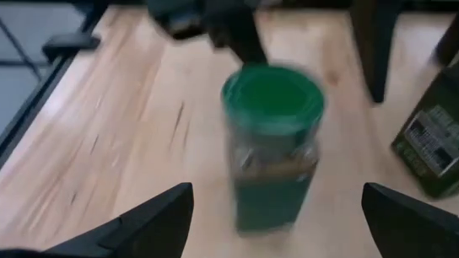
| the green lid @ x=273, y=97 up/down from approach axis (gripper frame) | up 1.4 in |
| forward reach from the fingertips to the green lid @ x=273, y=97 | 1.0 in |
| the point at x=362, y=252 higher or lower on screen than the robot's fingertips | lower |
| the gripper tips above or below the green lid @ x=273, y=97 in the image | below |
